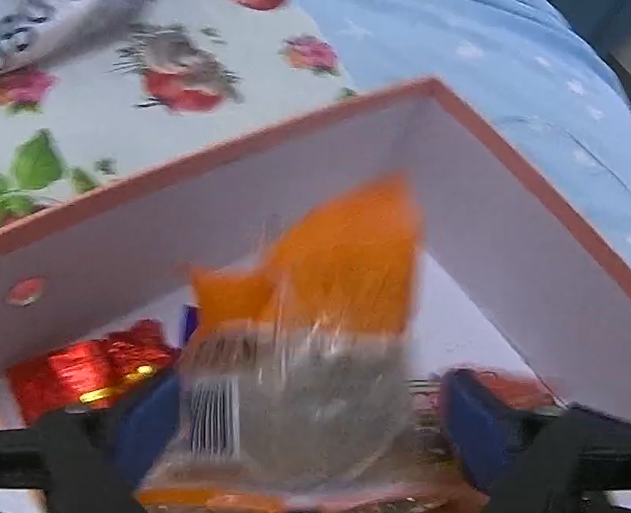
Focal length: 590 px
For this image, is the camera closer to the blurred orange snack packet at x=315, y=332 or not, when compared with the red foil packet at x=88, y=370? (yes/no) Yes.
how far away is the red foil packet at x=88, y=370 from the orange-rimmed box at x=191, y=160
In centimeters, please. 12.1
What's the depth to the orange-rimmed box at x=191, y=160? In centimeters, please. 25.4
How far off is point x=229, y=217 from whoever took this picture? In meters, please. 0.312
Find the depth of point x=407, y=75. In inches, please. 21.3
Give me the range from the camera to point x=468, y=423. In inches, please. 4.5
